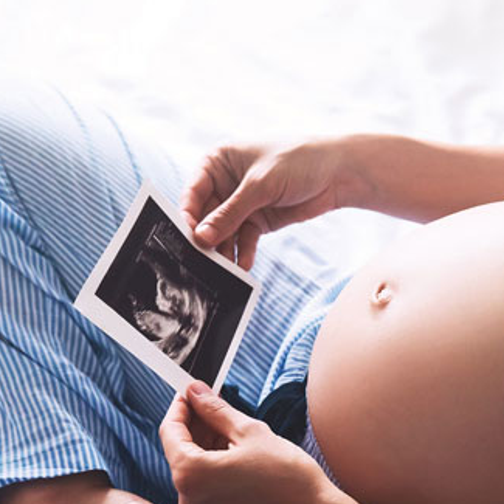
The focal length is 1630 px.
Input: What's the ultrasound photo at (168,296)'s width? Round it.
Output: 3 in
